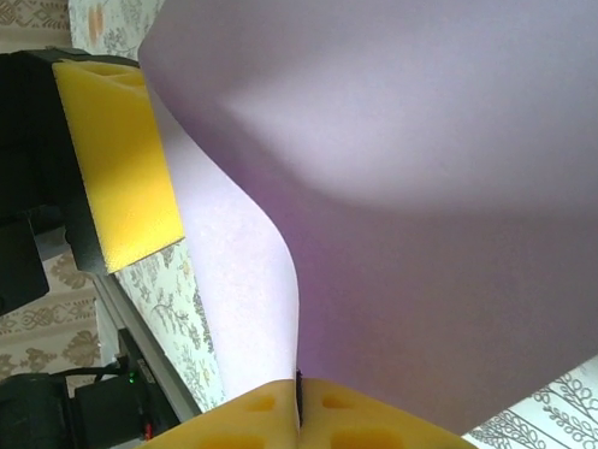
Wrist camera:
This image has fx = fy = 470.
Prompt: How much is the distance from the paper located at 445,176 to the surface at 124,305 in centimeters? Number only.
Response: 49.5

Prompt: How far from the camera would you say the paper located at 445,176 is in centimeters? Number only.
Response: 11.3

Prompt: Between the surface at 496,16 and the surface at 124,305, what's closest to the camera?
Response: surface at 496,16

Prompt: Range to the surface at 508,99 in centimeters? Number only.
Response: 10.1

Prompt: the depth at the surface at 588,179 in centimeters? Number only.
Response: 9.2

